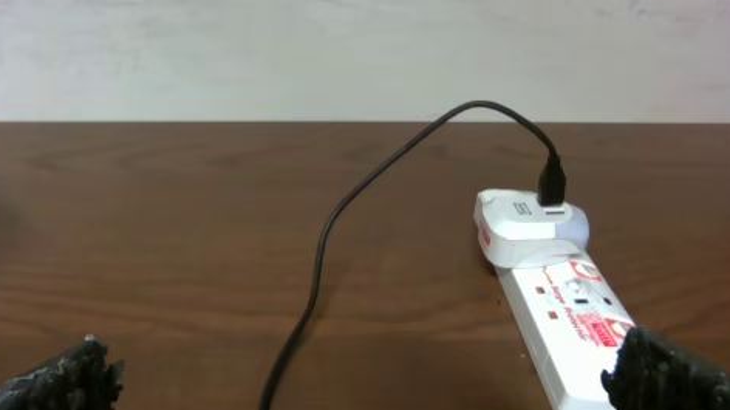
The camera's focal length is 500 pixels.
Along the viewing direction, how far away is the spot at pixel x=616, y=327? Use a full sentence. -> The z-distance from the camera to the spot at pixel x=616, y=327 is 0.295 m.
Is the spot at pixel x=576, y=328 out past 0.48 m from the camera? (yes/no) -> no
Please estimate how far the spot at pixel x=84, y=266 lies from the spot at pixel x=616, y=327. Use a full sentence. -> The segment joining the spot at pixel x=84, y=266 and the spot at pixel x=616, y=327 has a length of 0.370 m.
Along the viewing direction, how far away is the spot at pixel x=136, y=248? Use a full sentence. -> The spot at pixel x=136, y=248 lies at roughly 0.397 m from the camera.
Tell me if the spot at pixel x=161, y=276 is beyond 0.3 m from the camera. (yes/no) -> yes
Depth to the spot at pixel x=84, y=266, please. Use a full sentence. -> The camera is separated from the spot at pixel x=84, y=266 by 0.376 m.
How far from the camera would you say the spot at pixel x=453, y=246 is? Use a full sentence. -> In this image, the depth of the spot at pixel x=453, y=246 is roughly 0.403 m.
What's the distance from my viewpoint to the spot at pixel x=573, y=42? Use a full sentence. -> The z-distance from the camera to the spot at pixel x=573, y=42 is 0.570 m.
